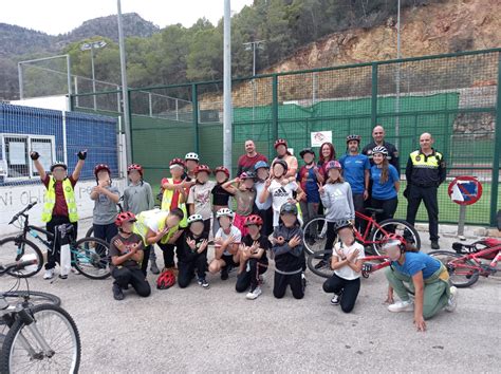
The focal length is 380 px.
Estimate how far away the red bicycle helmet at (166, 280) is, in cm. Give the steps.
Edges: (166, 269), (166, 289)
Physical span ≈ 26.3 cm
Span in the image = 289 - 269 = 20 px
Depth = focal length × physical span / span in the image = 380 × 26.3 / 20 = 499.7 cm
